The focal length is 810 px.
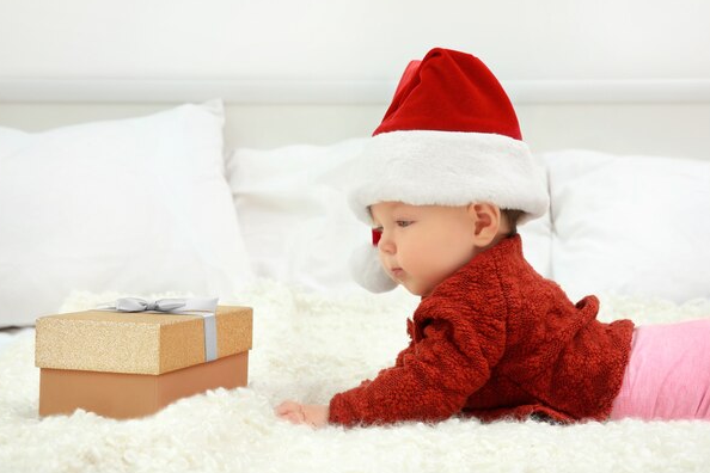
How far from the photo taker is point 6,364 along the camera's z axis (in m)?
1.18

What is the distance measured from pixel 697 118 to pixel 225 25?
129 centimetres

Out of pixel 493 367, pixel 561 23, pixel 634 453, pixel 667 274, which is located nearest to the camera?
pixel 634 453

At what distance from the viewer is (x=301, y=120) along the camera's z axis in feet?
7.20

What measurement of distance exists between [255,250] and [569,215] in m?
0.74

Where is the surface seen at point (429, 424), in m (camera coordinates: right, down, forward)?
(0.08, 0.21, 0.89)

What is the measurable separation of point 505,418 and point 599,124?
139 cm

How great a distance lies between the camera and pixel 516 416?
95 cm

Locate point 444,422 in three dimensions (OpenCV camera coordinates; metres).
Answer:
(0.10, 0.20, 0.88)

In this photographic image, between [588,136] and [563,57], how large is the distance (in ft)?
0.74

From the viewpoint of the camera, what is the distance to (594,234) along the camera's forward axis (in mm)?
1762

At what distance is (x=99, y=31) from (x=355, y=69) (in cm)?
72

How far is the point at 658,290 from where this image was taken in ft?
5.41

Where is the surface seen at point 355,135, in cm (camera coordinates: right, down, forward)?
(0, -27, 219)

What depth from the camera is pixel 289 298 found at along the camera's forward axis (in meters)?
1.55

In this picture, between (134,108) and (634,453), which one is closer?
(634,453)

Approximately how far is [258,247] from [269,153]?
0.89 ft

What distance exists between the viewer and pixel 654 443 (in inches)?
29.0

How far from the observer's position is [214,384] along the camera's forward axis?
0.97 metres

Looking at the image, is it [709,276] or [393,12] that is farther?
[393,12]

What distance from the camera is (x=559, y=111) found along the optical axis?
2.16m

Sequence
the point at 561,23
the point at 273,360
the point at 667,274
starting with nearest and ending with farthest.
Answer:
the point at 273,360
the point at 667,274
the point at 561,23

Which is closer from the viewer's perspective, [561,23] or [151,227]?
[151,227]
